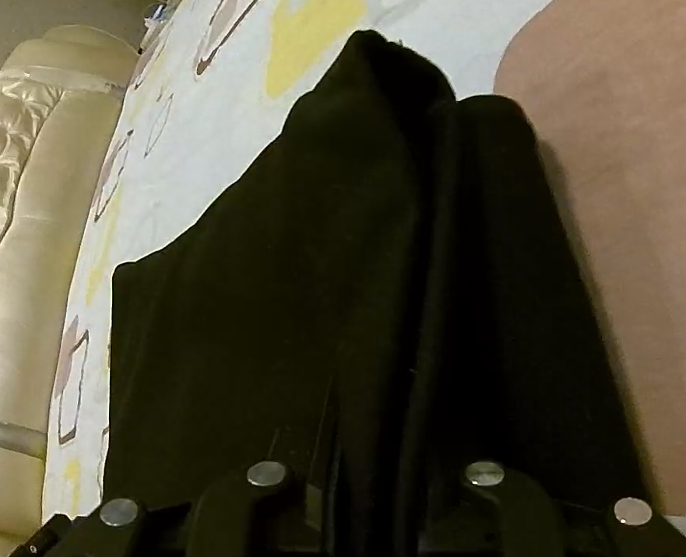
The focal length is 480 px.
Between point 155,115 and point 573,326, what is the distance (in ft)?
2.942

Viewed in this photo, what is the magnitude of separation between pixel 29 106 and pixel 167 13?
0.722 metres

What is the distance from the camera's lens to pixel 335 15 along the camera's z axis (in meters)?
0.294

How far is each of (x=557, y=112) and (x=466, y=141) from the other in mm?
40

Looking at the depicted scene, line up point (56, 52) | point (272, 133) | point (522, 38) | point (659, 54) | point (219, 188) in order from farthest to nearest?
point (56, 52)
point (219, 188)
point (272, 133)
point (522, 38)
point (659, 54)

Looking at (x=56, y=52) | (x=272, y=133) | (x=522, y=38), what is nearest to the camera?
(x=522, y=38)

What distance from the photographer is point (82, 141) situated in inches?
54.19

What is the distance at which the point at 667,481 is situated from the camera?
8.4 cm

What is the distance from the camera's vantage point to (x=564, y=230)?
0.126 meters

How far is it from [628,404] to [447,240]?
6.1cm

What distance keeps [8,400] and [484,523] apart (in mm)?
1246

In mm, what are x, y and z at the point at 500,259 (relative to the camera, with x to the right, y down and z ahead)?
(37, -4, 108)

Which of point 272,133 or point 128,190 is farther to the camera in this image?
point 128,190

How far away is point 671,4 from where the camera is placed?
0.344ft

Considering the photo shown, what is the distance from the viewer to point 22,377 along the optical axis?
0.990 m

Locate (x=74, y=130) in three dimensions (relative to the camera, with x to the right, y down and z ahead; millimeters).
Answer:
(-914, -486, 1380)

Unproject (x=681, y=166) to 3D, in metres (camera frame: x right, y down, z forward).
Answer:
(0.087, -0.028, 0.099)

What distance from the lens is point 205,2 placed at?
2.926ft

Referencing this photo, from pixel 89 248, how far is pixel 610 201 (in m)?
1.184

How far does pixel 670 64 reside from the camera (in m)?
0.105

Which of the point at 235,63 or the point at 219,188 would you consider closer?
the point at 219,188

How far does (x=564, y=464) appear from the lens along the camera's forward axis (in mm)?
87

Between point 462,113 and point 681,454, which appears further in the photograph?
point 462,113
